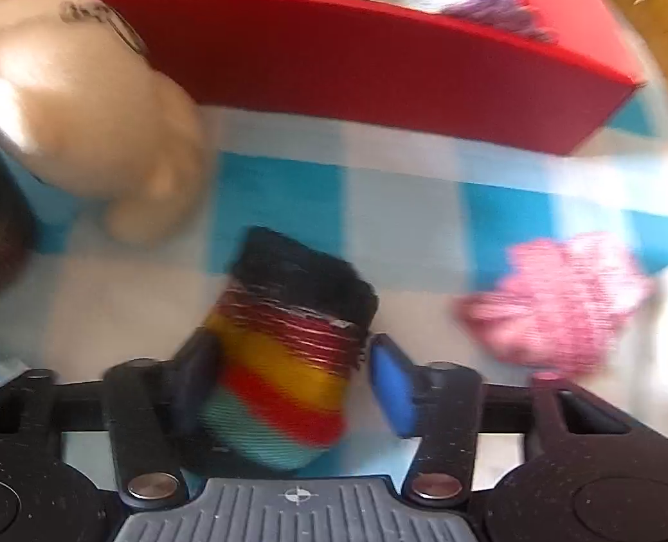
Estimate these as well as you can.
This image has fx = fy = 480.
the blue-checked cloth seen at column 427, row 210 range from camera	8.2 in
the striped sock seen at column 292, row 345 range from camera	5.2 in
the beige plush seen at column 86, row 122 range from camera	4.0 in
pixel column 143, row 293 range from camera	6.6 in
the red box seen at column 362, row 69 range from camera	7.1 in
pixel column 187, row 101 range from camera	6.4 in
